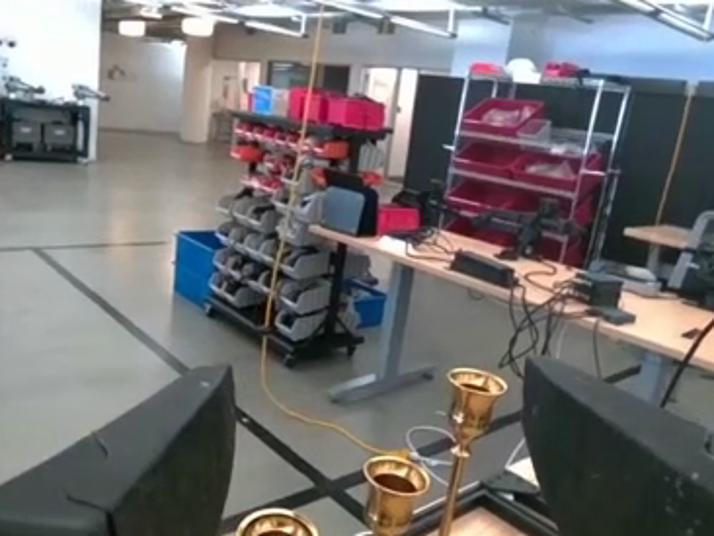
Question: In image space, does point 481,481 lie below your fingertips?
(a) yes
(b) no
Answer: a

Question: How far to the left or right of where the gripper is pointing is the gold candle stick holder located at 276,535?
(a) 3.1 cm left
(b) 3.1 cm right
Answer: a

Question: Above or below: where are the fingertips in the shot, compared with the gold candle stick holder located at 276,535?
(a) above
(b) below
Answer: a

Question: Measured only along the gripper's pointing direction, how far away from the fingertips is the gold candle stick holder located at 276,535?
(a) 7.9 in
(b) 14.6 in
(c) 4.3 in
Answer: c

